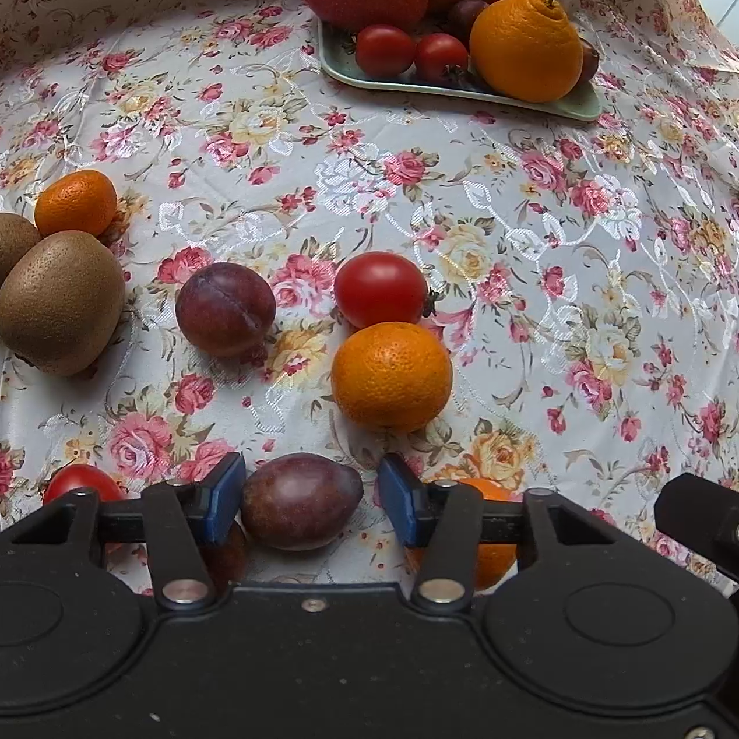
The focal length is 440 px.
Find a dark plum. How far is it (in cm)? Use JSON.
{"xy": [299, 500], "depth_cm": 12.7}
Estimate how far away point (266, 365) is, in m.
0.168
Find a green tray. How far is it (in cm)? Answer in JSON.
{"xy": [581, 106], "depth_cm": 20.2}
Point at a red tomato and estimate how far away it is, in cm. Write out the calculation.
Location: (377, 287)
Edges: (335, 292), (426, 284)
Span in the image = √((426 − 335)² + (292 − 284)²) = 91 px
Physical span ≈ 3.3 cm
Depth = focal length × physical span / span in the image = 440 × 3.3 / 91 = 16.0 cm
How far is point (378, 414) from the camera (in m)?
0.137
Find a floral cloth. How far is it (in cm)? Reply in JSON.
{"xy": [601, 264], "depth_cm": 18.0}
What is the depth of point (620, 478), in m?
0.157
